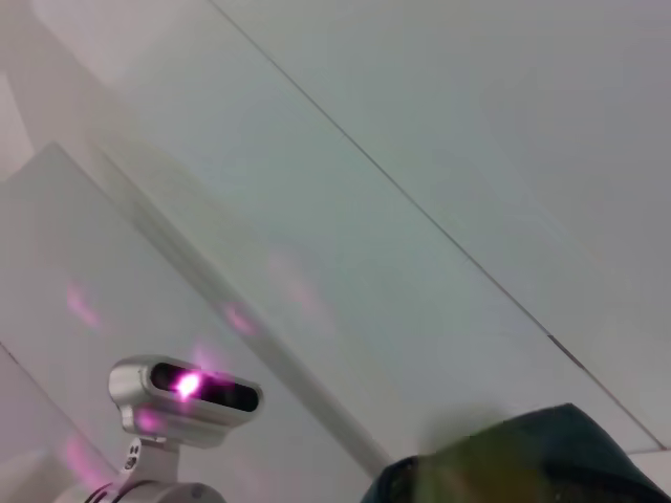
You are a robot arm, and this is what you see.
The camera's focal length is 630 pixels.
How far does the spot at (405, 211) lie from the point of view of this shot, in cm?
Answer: The spot at (405, 211) appears at a camera distance of 58.7 centimeters.
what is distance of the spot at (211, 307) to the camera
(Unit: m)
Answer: The z-distance from the camera to the spot at (211, 307) is 1.298 meters.
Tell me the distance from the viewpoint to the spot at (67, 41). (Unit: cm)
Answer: The spot at (67, 41) is at a depth of 89.4 centimeters.
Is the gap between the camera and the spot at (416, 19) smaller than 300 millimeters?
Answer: no
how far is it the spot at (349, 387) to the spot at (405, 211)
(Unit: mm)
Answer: From the spot at (349, 387) to the spot at (405, 211) it is 503 millimeters.
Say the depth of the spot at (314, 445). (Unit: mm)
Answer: The range from the camera to the spot at (314, 445) is 1273 millimeters.
